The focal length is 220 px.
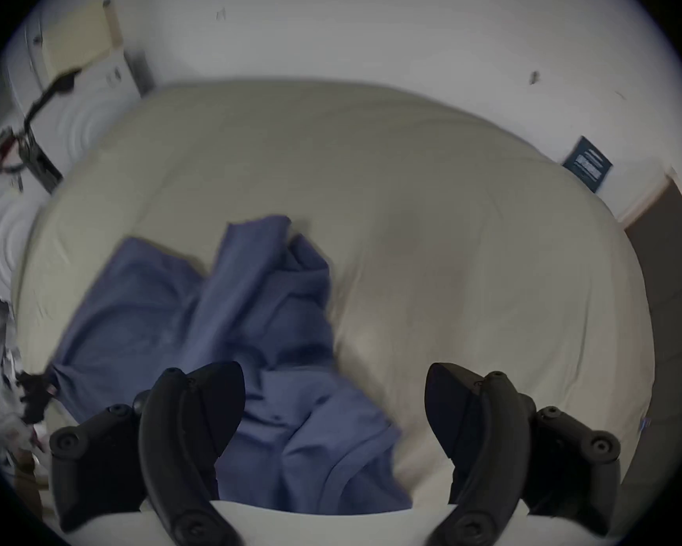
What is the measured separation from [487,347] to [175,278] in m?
0.328

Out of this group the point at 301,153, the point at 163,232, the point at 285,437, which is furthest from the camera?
the point at 301,153

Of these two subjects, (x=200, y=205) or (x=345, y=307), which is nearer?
(x=345, y=307)

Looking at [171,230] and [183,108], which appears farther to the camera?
[183,108]

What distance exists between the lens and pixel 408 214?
0.247 metres

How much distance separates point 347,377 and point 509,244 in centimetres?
25.8

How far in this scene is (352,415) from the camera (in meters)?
0.151

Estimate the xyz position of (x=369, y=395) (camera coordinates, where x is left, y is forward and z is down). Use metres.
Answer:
(-0.024, 0.175, 0.106)

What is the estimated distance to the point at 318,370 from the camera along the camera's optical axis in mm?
156

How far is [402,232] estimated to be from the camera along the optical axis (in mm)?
237

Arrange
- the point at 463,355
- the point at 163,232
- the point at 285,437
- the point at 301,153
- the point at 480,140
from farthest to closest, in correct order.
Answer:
the point at 480,140 > the point at 301,153 > the point at 163,232 > the point at 463,355 > the point at 285,437

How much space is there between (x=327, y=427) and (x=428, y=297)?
150 millimetres

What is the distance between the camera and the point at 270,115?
0.325m

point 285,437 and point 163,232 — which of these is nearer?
point 285,437

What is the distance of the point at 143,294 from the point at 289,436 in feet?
0.667

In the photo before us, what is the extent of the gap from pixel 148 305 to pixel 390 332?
24.6cm

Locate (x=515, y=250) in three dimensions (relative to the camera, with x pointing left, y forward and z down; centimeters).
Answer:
(-23.1, 23.8, -2.8)

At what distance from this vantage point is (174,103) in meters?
0.376

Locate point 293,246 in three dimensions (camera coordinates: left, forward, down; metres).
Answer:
(0.045, 0.207, -0.025)

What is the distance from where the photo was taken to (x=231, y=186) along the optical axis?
0.252m

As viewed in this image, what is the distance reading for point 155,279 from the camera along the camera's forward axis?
185 millimetres

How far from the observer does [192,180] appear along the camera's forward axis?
256mm

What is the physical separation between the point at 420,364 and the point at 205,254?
0.245 meters
